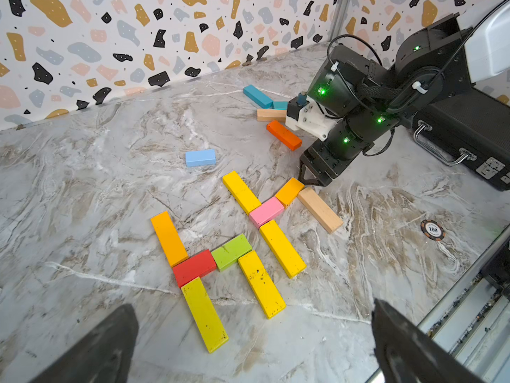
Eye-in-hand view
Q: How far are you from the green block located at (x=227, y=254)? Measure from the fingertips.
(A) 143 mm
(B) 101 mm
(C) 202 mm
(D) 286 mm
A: D
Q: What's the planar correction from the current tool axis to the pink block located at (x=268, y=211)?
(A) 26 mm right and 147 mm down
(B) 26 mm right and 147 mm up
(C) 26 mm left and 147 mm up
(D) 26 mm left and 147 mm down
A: A
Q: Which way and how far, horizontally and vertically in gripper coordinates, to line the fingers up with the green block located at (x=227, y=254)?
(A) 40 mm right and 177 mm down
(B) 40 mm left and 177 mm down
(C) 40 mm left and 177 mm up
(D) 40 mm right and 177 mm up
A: B
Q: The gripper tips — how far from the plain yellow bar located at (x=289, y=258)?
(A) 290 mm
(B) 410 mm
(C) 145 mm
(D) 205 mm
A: A
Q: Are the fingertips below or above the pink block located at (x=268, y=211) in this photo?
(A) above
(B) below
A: B
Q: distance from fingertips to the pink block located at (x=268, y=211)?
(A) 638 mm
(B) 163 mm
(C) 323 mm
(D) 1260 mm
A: C
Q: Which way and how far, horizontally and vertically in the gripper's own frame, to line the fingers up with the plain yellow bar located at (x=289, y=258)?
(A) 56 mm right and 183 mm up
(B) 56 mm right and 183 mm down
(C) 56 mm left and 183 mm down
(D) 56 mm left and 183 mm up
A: B
